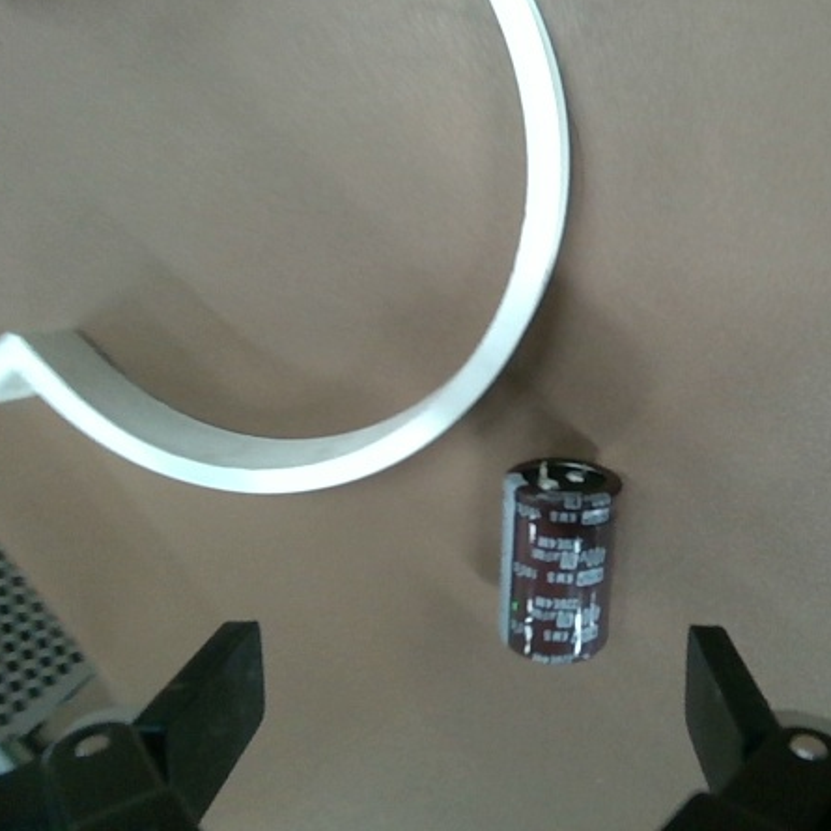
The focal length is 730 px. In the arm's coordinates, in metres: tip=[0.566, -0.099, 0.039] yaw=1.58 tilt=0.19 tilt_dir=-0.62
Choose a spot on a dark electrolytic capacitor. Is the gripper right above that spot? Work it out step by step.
Dark electrolytic capacitor: at (557, 561)
Where the gripper would land: (492, 600)
Gap right in the picture ≈ 0.018 m
Gap up in the picture ≈ 0.015 m
Picture right, in the arm's axes = (cos(yaw), sin(yaw)) = (cos(1.58), sin(1.58)) = (-0.009, 1.000)
Picture up, in the arm's axes = (-sin(yaw), cos(yaw)) = (-1.000, -0.009)
Move = gap right · picture right + gap up · picture up = 0.018 · (-0.009, 1.000) + 0.015 · (-1.000, -0.009) = (-0.015, 0.018) m
Target = tip + move = (0.566, -0.099) + (-0.015, 0.018) = (0.551, -0.081) m
Distance to move = √((-0.015)² + 0.018²) = 0.023 m
Lined up (within 0.02 m)? 0.023 ≥ 0.02, so no
